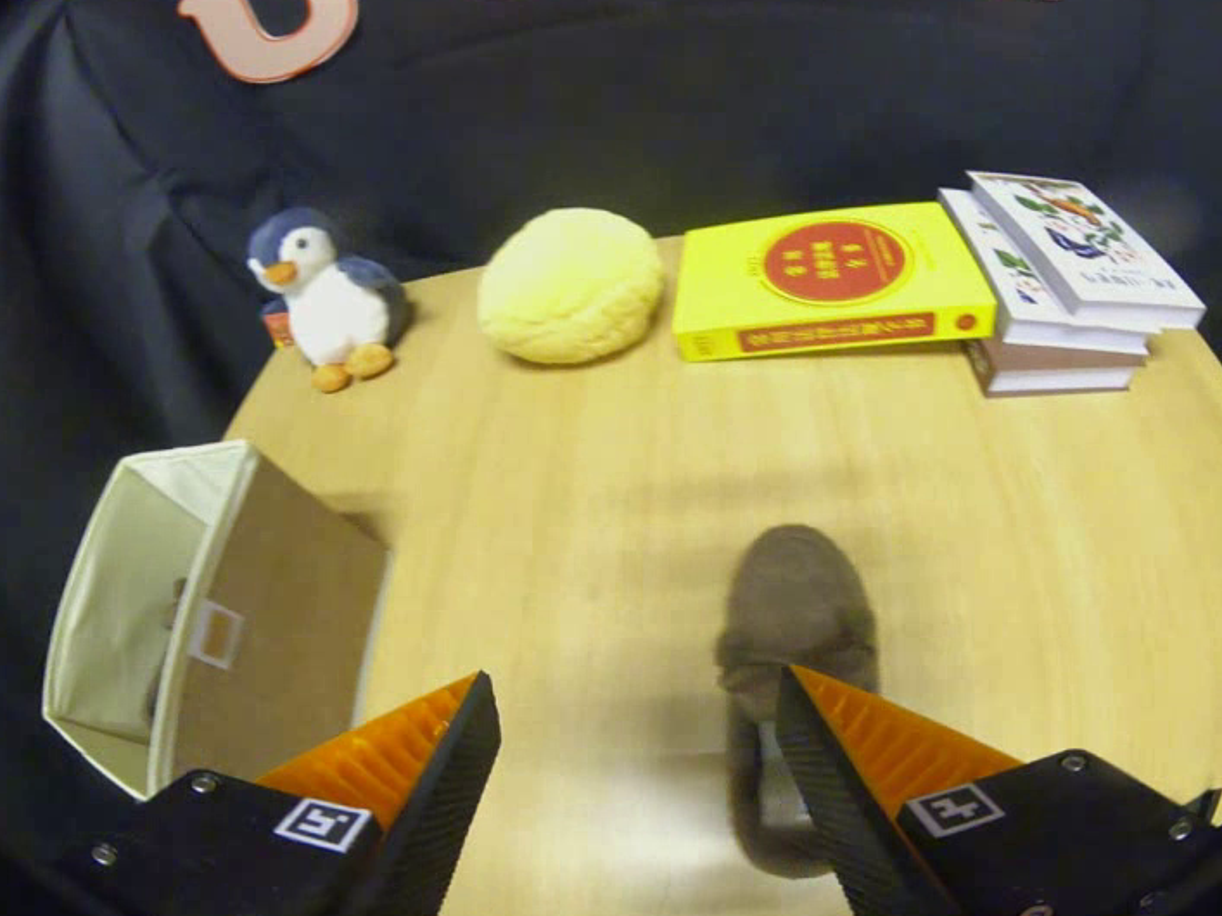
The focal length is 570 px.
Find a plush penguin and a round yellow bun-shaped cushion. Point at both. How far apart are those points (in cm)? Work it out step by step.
Plush penguin: pixel (343, 294), depth ≈ 51.8 cm
Round yellow bun-shaped cushion: pixel (572, 272), depth ≈ 43.5 cm
Offset in the image plane ≈ 25.6 cm
Depth offset = 51.8 - 43.5 = 8.3 cm
Total distance = sqrt(offset in the image plane^2 + depth offset^2) = sqrt(25.6^2 + 8.3^2) = 26.9 cm
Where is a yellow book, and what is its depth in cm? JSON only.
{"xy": [858, 277], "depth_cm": 42.9}
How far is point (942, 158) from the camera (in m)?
0.50
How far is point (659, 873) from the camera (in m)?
0.24
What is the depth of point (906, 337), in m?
0.41
